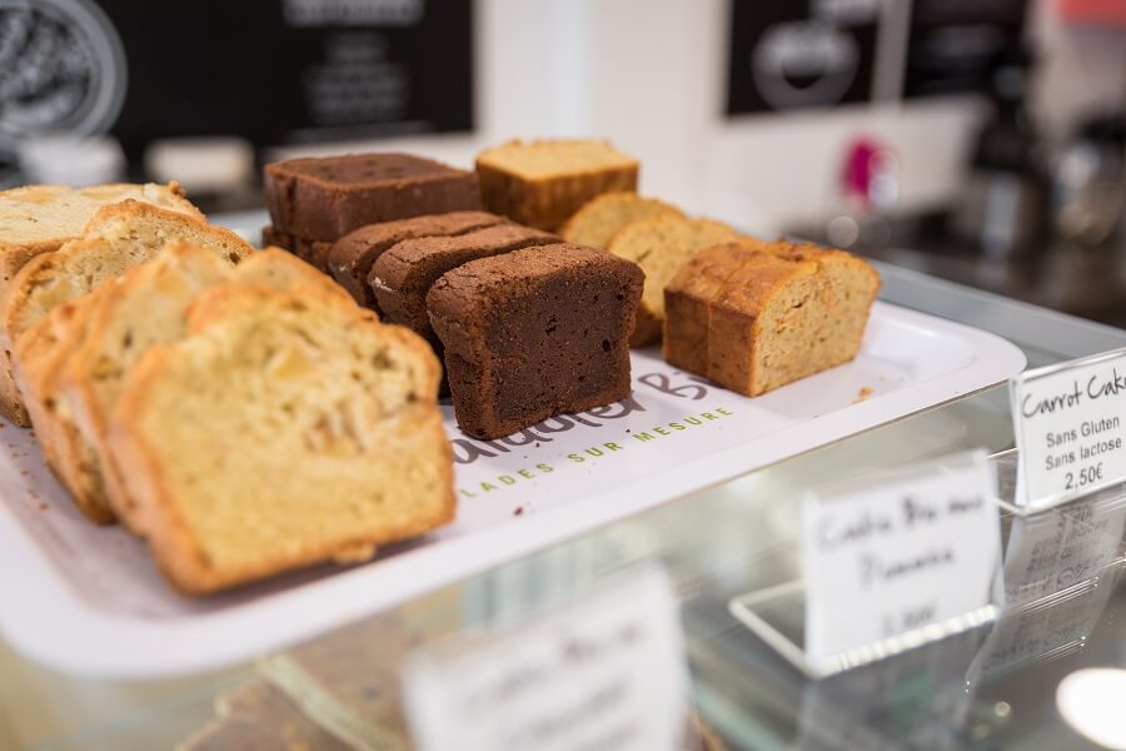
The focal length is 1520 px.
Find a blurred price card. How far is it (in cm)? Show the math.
Location: (886, 566)
Edge pixels: (768, 643), (996, 491)
Span in the image = √((996 − 768)² + (643 − 491)²) = 274 px
Actual span ≈ 7.7 cm
Distance = focal length × actual span ÷ span in the image = 1520 × 7.7 ÷ 274 = 42.7 cm
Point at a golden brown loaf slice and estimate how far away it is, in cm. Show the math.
Location: (280, 437)
Edge pixels: (120, 467), (438, 409)
Span in the image = √((438 − 120)² + (467 − 409)²) = 323 px
Actual span ≈ 9.3 cm
Distance = focal length × actual span ÷ span in the image = 1520 × 9.3 ÷ 323 = 43.8 cm
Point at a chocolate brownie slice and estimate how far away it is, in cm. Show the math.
Location: (534, 334)
Edge pixels: (449, 374), (642, 284)
Span in the image = √((642 − 449)² + (374 − 284)²) = 213 px
Actual span ≈ 7.8 cm
Distance = focal length × actual span ÷ span in the image = 1520 × 7.8 ÷ 213 = 55.7 cm
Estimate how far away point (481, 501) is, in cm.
50.2
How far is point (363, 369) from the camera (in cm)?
45.1
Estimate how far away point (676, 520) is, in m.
0.444
